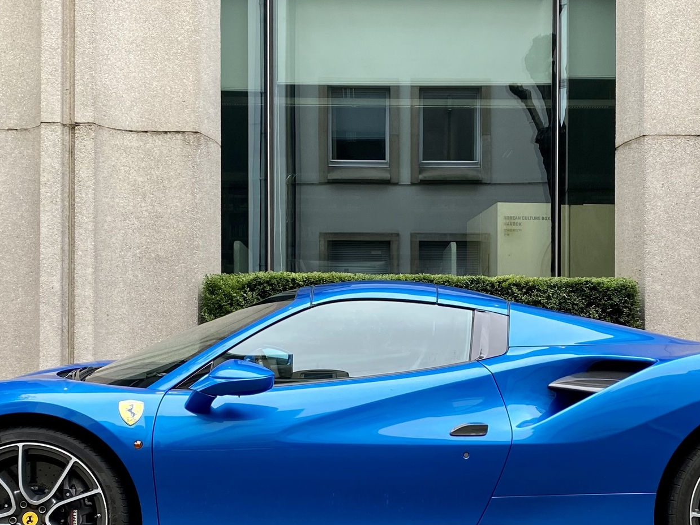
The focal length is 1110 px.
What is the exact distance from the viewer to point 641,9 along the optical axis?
30.9ft

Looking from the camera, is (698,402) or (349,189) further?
(349,189)

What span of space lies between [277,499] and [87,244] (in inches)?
190

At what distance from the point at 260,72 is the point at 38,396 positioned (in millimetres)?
6559

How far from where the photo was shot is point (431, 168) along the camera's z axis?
10.3 metres

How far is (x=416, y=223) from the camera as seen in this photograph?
10.1 meters

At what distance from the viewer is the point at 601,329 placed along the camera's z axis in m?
4.77

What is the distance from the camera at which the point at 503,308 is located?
15.7 feet

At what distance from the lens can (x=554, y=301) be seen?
28.8 ft

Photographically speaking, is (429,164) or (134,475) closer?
(134,475)

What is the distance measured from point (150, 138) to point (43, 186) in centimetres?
98

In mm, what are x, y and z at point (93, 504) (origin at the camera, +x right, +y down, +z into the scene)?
(-1026, 968, 4418)

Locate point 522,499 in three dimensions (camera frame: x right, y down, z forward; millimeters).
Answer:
(696, 955, 4386)

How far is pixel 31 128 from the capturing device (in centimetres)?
908

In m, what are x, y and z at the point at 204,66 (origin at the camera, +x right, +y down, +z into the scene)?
(-1.22, -1.64, 9.55)

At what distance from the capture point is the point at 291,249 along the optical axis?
401 inches

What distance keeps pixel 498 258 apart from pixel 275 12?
313cm

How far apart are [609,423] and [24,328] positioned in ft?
18.5

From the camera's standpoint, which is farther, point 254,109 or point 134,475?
point 254,109

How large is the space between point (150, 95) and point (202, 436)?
17.6ft

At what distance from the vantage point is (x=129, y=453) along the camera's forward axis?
4.36m
